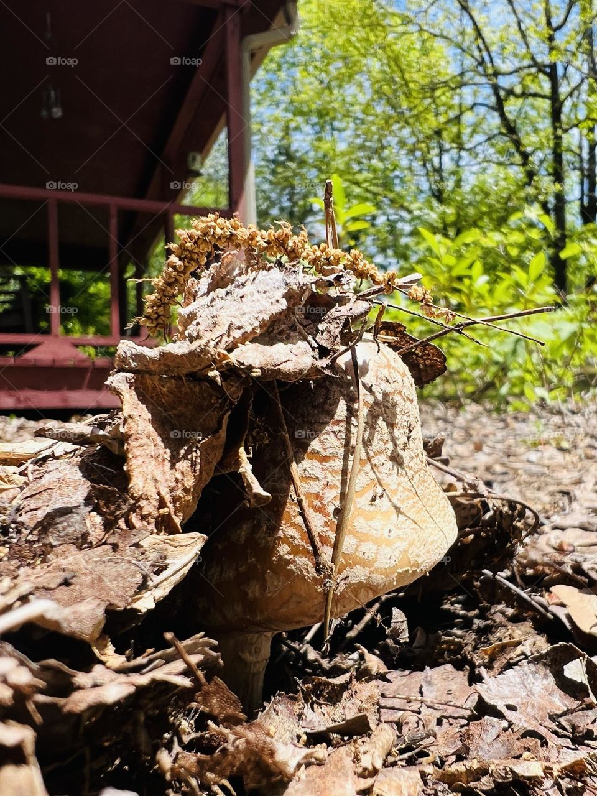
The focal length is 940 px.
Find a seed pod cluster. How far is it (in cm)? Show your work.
Position in the image: (254, 253)
Opposite edges: (151, 279), (395, 272)
Size in the image = sqrt((395 - 151)^2 + (279 - 272)^2) = 244 px
Physical size ≈ 6.5 cm
Depth = focal length * physical size / size in the image = 940 * 6.5 / 244 = 25.0 cm
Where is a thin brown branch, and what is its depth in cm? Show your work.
Position in the image: (347, 502)
Opposite edges: (326, 638), (354, 349)
Size in the image = sqrt((354 - 326)^2 + (638 - 349)^2) = 290 px
Physical size ≈ 7.5 cm
Depth = focal length * physical size / size in the image = 940 * 7.5 / 290 = 24.3 cm
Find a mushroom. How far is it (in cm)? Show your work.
Position in the image: (278, 530)
Opposite edges: (224, 676), (406, 368)
Size in the image = sqrt((406 - 224)^2 + (676 - 368)^2) = 358 px
Physical size ≈ 9.3 cm
Depth = focal length * physical size / size in the image = 940 * 9.3 / 358 = 24.4 cm
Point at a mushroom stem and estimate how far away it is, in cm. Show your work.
Position in the image: (245, 665)
Opposite edges: (244, 633), (249, 715)
Size in the image = sqrt((249 - 244)^2 + (715 - 633)^2) = 82 px
Physical size ≈ 2.1 cm
Depth = focal length * physical size / size in the image = 940 * 2.1 / 82 = 24.1 cm
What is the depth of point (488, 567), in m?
0.310
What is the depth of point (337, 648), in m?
0.281
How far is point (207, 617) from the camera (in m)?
0.240
